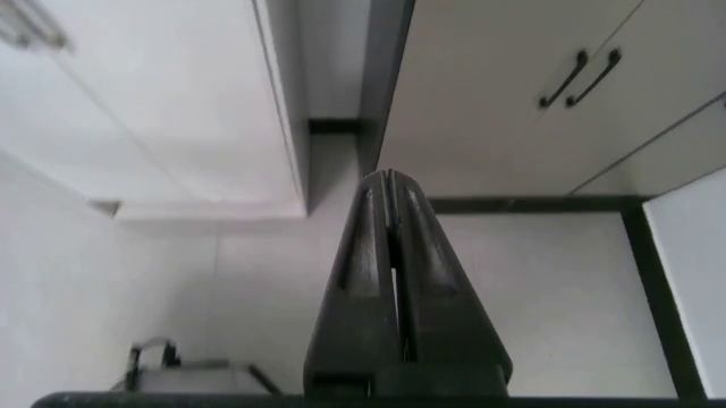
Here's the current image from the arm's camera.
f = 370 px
Input: Is the separation between the point at <542, 381> and the camera under 3m?
Output: yes
Input: distance from camera to the point at <172, 117>?
Output: 0.691m
Input: Is it the point at <430, 133> or the point at <24, 196> that's farther from the camera?
Output: the point at <24, 196>
Input: Judging from the image, how far is the point at <172, 117> from the point at <430, 133>?
Output: 0.502m
Input: Say the depth of the point at <541, 304>.
Output: 1.182m
Input: Q: distance between the point at <541, 304> and the point at <221, 348>?
Output: 0.986m
Input: Say how far the point at <165, 153> is from the point at <542, 381>.
Output: 1.220m
